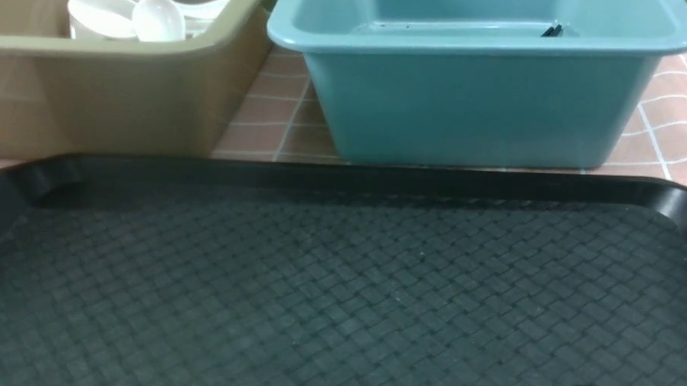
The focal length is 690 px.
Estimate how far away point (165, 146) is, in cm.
43.0
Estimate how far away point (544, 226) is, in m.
0.389
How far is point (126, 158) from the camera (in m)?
0.423
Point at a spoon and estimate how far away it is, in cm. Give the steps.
Position in the image: (156, 14)
Edge pixels: (131, 18), (184, 18)
Size in the image = 184 - 131 = 53 px
Actual size: about 4.5 cm
Distance = focal length * actual size / size in the image = 690 * 4.5 / 53 = 58.6 cm
